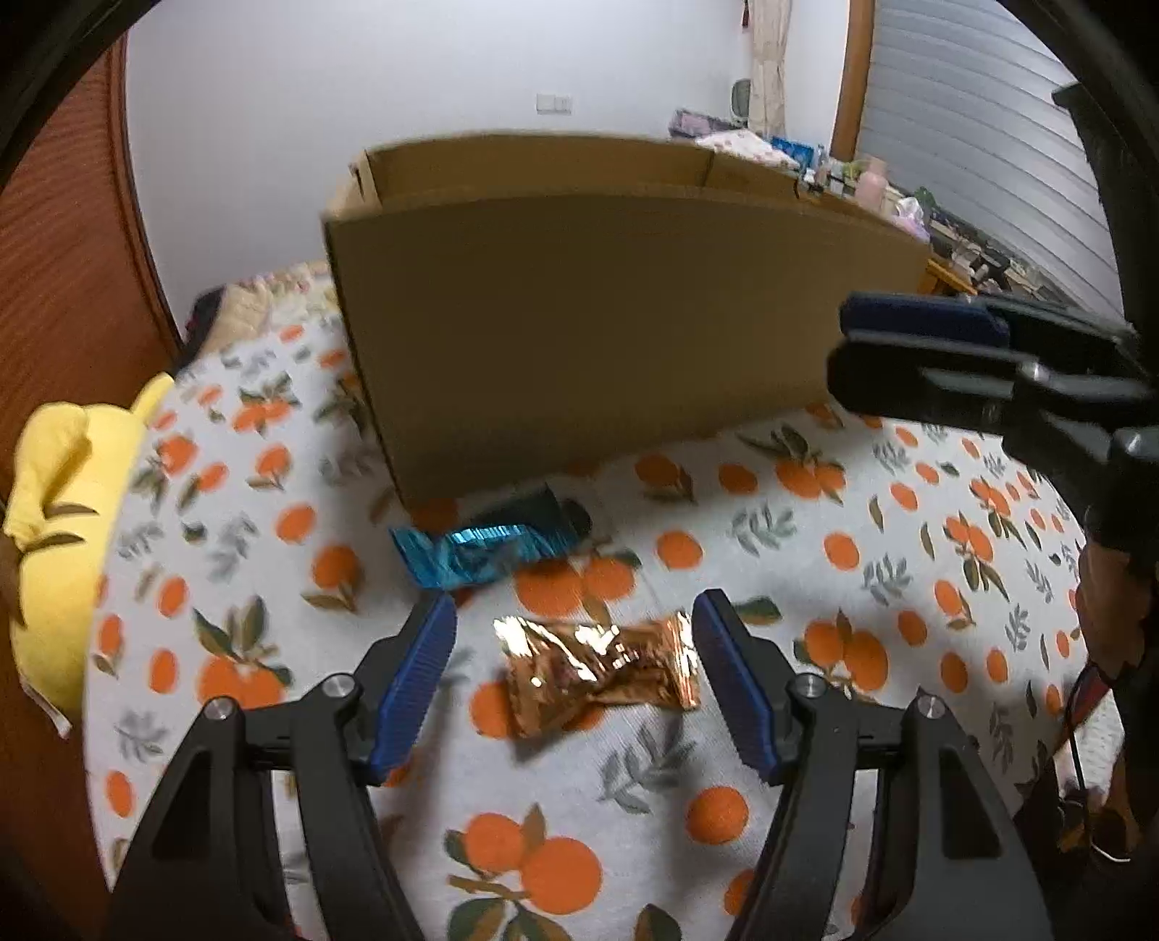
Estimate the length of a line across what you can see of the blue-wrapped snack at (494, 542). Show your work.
Physical span ≈ 2.5 cm
Edge pixels: (486, 511), (504, 576)
Span in pixels = √((504 - 486)² + (576 - 511)²) = 67 px
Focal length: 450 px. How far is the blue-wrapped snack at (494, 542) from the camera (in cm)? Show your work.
Distance = focal length × physical span / span in pixels = 450 × 2.5 / 67 = 16.8 cm
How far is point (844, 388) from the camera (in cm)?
8.5
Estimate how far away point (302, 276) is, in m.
0.939
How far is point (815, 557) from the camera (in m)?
0.175
